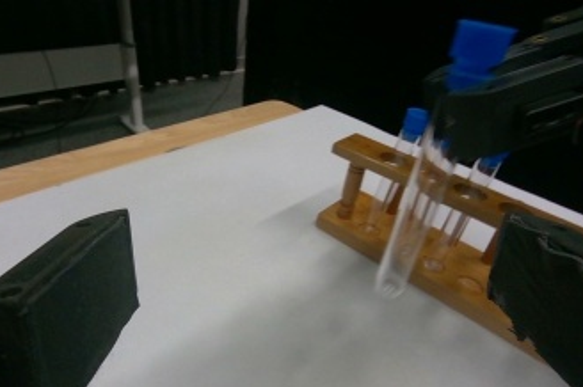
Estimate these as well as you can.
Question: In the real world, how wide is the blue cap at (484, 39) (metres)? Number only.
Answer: 0.014

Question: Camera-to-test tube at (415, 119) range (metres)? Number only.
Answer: 0.268

